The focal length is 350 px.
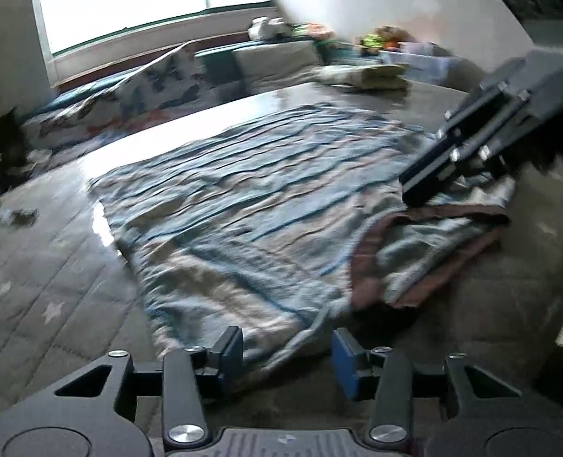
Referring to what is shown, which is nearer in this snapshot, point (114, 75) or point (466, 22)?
point (466, 22)

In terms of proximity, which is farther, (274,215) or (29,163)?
(29,163)

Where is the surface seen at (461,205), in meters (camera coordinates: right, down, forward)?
(0.159, -0.022, 0.277)

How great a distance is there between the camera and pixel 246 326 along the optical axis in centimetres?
19.2

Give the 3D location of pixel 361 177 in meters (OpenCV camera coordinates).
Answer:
(0.081, -0.052, 0.343)

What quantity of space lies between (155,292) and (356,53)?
2387mm

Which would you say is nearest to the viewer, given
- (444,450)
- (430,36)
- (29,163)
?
(444,450)

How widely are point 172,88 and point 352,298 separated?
1.964 m

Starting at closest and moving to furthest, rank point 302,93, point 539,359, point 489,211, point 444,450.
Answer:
1. point 444,450
2. point 539,359
3. point 489,211
4. point 302,93

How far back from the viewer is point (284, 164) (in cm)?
40.1

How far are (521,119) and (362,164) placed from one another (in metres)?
0.223

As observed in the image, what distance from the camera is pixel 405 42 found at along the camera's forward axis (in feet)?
5.781

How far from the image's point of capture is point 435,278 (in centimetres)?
21.7

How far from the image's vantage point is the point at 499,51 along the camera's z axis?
145.8 cm

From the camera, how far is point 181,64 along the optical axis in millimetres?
1824

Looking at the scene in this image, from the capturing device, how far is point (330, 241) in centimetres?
25.9

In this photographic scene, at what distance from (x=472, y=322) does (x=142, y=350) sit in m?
0.209

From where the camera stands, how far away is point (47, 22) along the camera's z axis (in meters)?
1.862

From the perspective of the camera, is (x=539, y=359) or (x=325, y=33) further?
(x=325, y=33)

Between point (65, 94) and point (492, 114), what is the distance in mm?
2261

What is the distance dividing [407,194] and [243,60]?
214.9cm

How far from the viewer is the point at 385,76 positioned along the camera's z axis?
2.237ft

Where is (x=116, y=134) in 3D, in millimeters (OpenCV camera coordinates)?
(-875, -509, 1650)
